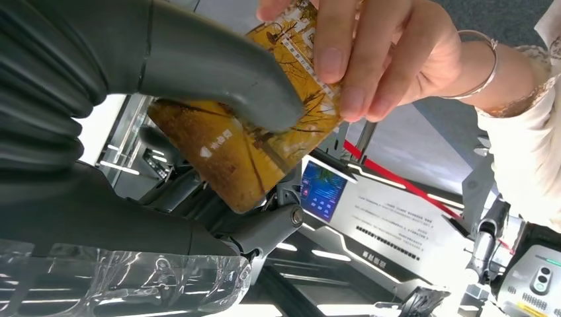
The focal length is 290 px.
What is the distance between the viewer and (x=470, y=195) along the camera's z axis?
8.948 feet

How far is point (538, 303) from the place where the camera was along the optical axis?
1.301 metres

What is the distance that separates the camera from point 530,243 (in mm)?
1384

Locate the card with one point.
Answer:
[258,132]

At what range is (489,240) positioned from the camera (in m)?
1.571

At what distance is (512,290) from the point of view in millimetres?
1389

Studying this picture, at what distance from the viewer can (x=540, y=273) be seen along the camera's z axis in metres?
1.310

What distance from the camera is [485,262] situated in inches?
62.31
